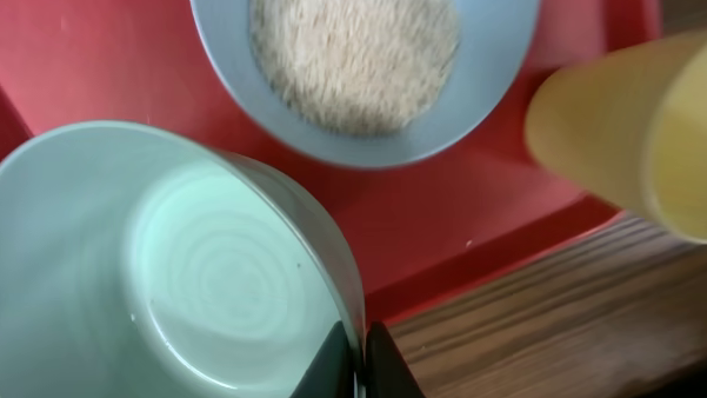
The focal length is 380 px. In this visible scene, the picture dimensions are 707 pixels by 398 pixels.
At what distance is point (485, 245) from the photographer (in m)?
0.211

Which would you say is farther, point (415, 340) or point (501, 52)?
point (415, 340)

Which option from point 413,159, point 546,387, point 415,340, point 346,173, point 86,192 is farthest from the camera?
point 546,387

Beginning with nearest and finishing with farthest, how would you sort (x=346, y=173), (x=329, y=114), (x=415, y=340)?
(x=329, y=114) → (x=346, y=173) → (x=415, y=340)

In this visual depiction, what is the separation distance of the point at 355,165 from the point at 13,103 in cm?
14.6

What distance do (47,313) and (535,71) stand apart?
0.220 meters

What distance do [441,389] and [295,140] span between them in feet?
0.619

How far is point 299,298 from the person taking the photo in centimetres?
12.0

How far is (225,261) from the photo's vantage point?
123mm

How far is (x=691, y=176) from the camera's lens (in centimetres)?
12.6

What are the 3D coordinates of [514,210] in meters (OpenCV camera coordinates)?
(0.089, 0.006, 0.208)

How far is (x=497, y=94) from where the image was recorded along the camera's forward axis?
0.465ft

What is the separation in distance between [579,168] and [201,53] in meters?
0.166

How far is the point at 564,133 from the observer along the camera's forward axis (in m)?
0.157

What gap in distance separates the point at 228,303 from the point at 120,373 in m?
0.041

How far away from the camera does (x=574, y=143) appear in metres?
0.150

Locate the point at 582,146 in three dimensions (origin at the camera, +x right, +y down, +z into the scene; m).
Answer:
(0.089, -0.020, 0.145)

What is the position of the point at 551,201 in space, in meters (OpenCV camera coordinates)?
(0.111, 0.002, 0.210)

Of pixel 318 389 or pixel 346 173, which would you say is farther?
pixel 346 173

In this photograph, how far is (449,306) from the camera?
0.224 metres

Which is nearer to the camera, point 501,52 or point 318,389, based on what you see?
point 318,389

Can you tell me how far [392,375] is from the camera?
65 mm

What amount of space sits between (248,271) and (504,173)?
0.143 m
